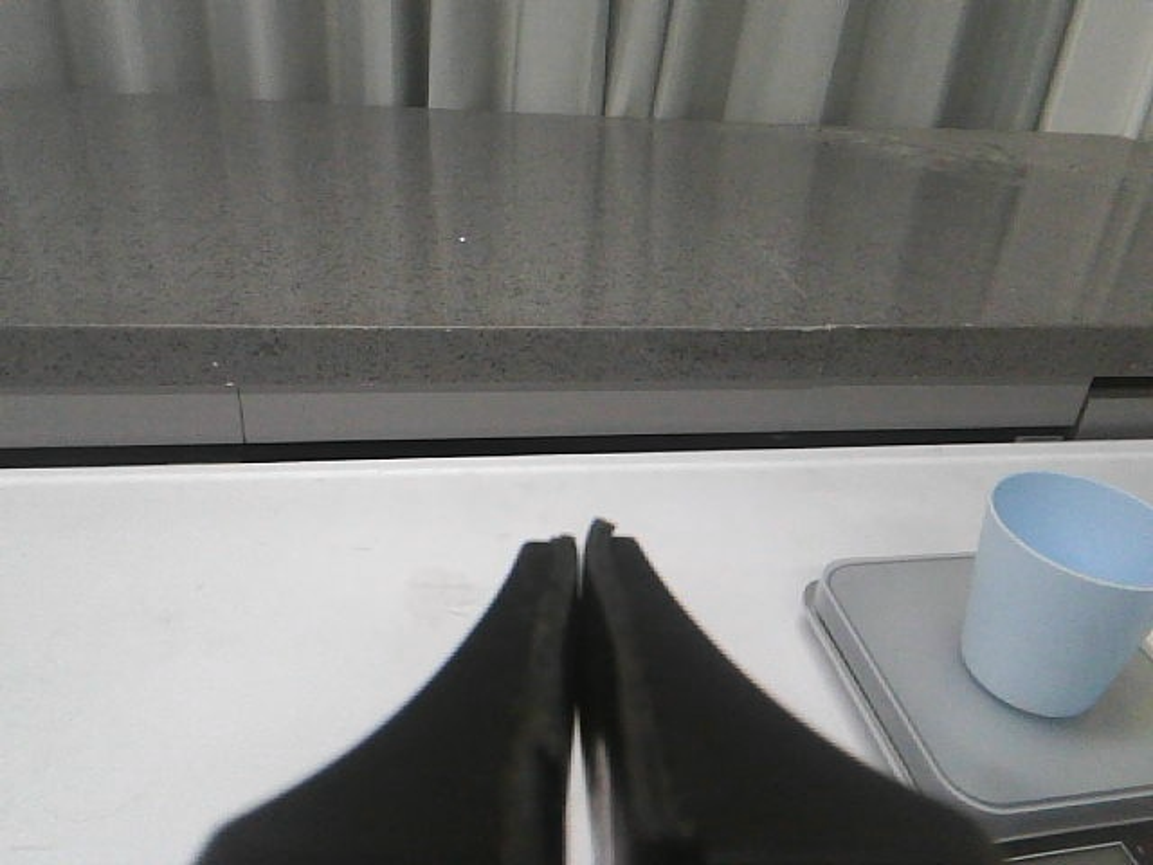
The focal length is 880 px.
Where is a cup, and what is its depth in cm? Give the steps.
Position in the image: (1058, 617)
Edge pixels: (1041, 715), (1084, 477)
Span in pixels = √((1084 − 1041)² + (715 − 477)²) = 242 px
True span ≈ 10.2 cm
Distance from the camera = focal length × true span / span in pixels = 880 × 10.2 / 242 = 37.1 cm
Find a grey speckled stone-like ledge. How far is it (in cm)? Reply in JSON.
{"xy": [193, 242], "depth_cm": 62.6}
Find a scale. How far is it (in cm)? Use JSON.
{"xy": [1058, 788], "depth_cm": 34.6}
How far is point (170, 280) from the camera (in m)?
0.566
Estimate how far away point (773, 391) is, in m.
0.608
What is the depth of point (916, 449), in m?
0.636
